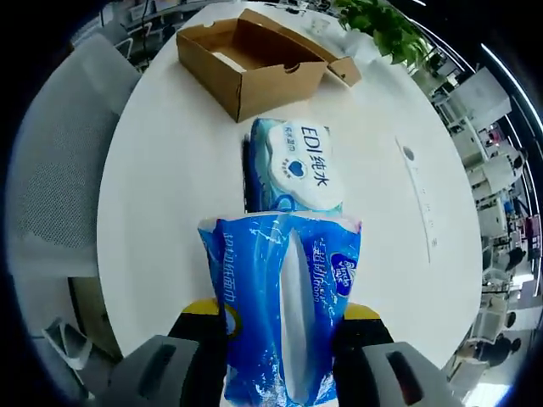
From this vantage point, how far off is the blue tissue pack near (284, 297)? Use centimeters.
7.2 centimeters
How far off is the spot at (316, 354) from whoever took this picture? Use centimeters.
6.5 centimeters
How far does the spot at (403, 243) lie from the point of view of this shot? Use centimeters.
25.8 centimeters
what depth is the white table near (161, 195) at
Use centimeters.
18.4 centimeters
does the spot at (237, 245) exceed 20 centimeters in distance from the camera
no
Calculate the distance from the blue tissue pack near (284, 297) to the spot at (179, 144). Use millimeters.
235 millimeters
